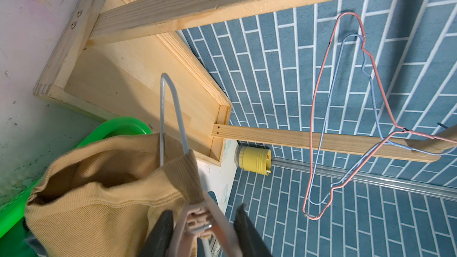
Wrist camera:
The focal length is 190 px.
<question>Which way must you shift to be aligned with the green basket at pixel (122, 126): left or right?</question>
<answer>left</answer>
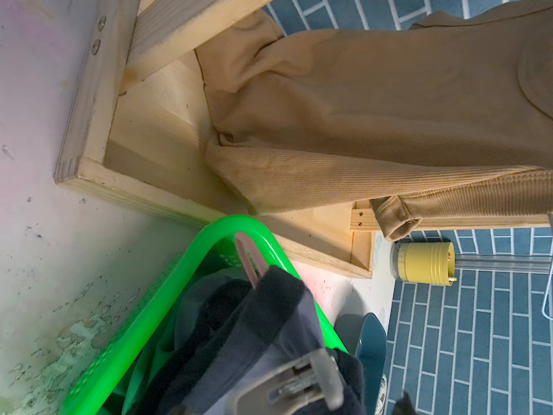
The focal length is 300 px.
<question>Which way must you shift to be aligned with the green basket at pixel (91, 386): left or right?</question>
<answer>left</answer>
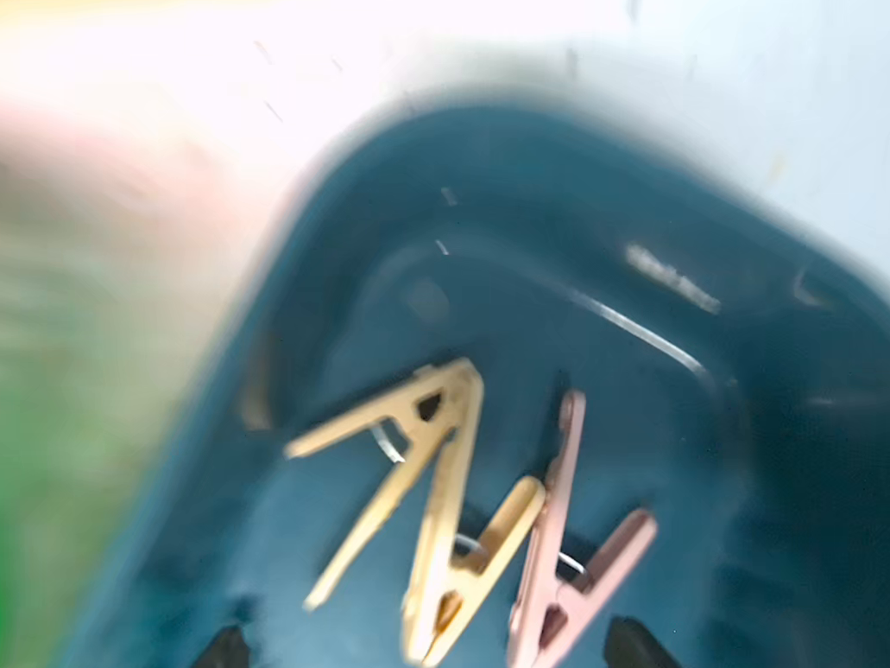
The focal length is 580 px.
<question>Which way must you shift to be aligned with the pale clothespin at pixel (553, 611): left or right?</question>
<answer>right</answer>
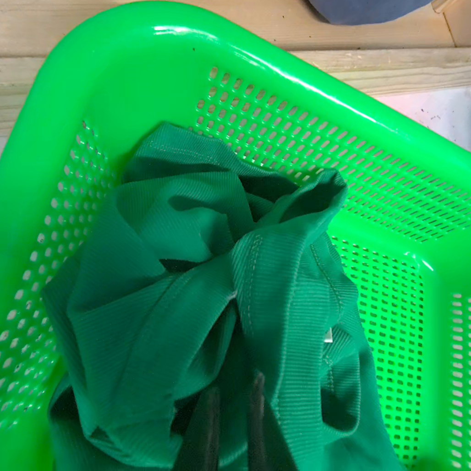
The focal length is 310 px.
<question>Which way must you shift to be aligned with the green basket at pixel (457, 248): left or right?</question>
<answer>right</answer>
